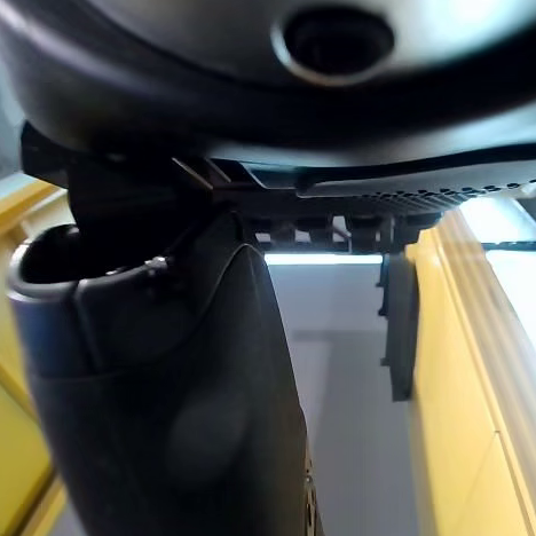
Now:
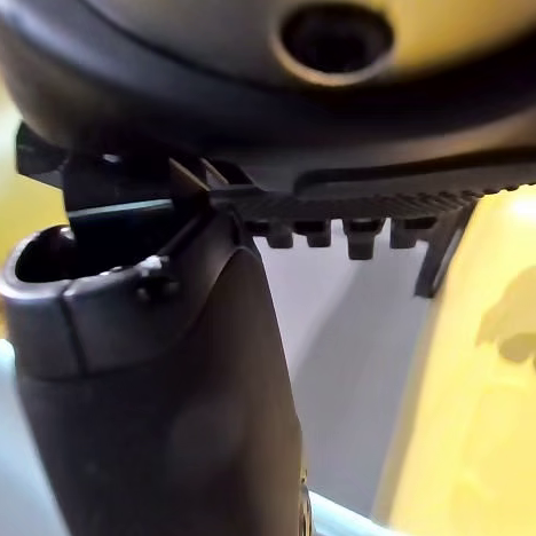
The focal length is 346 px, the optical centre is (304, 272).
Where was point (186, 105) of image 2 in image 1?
on the gripper
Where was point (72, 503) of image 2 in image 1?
on the gripper
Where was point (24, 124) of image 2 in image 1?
on the gripper
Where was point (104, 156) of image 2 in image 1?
on the gripper
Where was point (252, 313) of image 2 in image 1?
on the gripper
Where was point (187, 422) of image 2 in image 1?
on the gripper
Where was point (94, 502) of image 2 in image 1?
on the gripper
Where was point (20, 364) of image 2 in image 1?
on the gripper
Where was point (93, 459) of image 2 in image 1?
on the gripper
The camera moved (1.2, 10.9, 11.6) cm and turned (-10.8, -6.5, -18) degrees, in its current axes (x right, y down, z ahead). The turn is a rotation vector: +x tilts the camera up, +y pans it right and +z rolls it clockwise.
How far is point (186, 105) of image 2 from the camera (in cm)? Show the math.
Match in image 1: it moves with the camera, so can't triangulate
Depth ~ 5.1 cm
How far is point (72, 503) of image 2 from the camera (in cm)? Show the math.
Match in image 1: it moves with the camera, so can't triangulate
Depth ~ 5.3 cm
